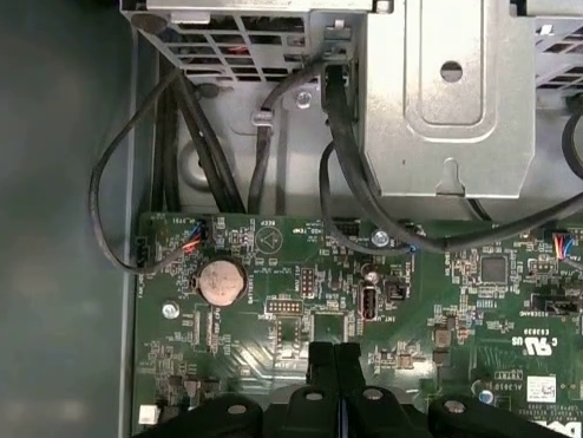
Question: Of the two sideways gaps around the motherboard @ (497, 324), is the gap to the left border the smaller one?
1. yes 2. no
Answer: 2

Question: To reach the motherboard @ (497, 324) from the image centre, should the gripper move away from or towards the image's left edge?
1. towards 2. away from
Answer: 2

